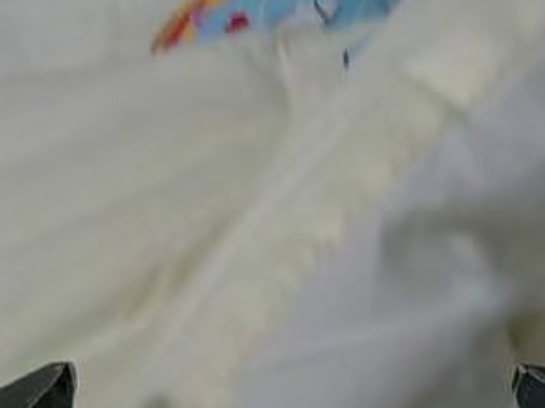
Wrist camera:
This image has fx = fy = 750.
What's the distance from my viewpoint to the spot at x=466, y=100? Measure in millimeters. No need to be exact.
174 millimetres
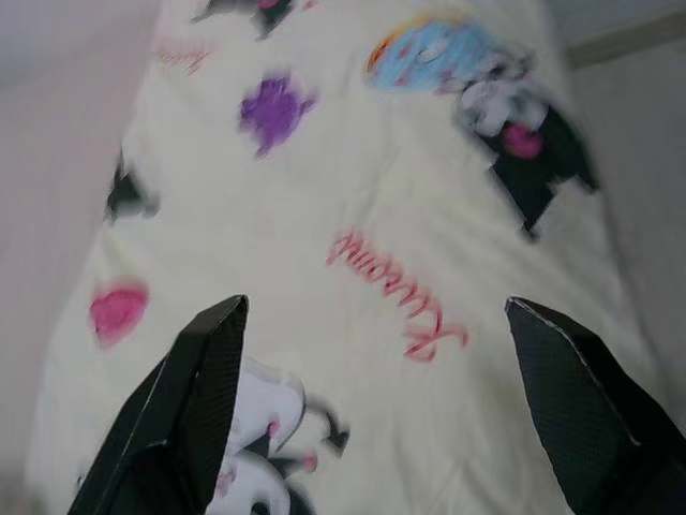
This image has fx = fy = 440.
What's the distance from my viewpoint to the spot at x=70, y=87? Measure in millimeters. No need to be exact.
852 millimetres
